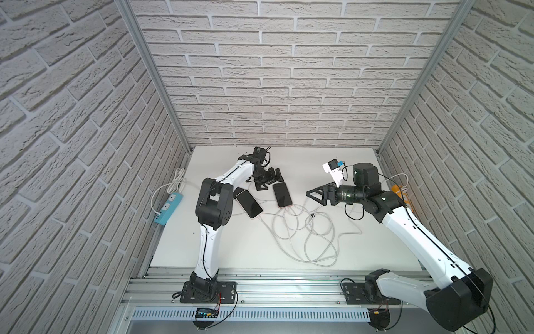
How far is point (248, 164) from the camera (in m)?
0.73
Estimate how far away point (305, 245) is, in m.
0.87
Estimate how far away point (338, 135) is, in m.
1.18
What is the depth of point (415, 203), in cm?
96.5
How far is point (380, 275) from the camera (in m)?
0.65
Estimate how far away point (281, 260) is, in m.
0.84
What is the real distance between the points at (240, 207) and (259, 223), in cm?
12.0
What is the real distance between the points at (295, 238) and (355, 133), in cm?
69.8
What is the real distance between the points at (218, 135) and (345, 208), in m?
0.83
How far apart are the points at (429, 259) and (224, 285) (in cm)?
66.3
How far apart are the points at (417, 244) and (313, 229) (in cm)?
48.7
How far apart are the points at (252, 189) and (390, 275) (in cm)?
67.9
